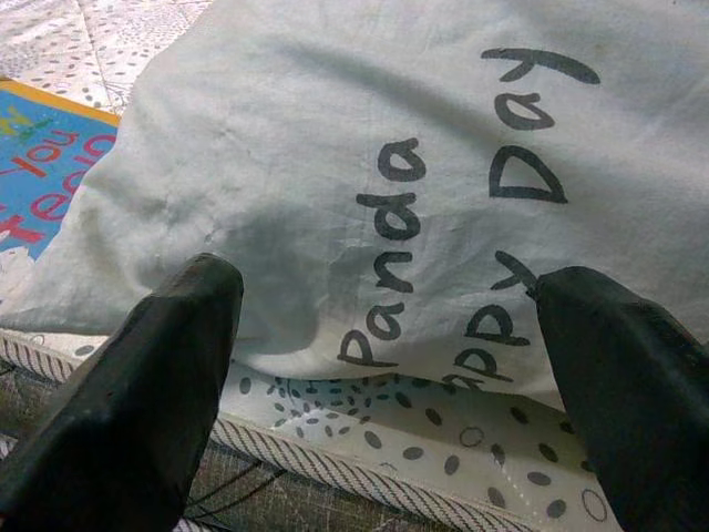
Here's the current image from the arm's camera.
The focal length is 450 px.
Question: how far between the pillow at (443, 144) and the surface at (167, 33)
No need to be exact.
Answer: About 18 inches

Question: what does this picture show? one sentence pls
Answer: Two black gripper fingers are in front of a white pillow with handwritten-style black text, lying on a pale mattress with a dotted pattern.

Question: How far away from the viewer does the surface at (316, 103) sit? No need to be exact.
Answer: About 6 inches

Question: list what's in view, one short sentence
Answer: A white pillow with black lettering, part of a blue item with colorful letters, a spotted mattress with corded edging, and two black gripper fingers.

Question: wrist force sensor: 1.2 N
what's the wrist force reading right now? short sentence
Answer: The wrist force sensor reads 1.2 N.

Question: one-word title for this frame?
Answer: Pillow

